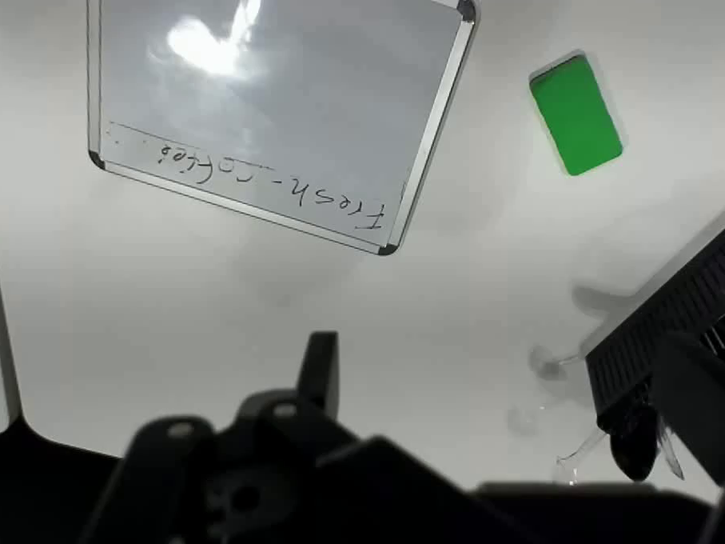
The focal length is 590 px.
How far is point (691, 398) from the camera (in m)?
0.140
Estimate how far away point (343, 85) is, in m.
0.576
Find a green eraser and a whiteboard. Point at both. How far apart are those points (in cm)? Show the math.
Green eraser: pixel (566, 90), depth ≈ 54.5 cm
Whiteboard: pixel (268, 101), depth ≈ 59.3 cm
Gap across the image ≈ 28.6 cm
Depth gap = 59.3 - 54.5 = 4.8 cm
Total distance = √(gap across the image² + depth gap²) = √(28.6² + 4.8²) = 29.0 cm
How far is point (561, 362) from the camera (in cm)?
72.7
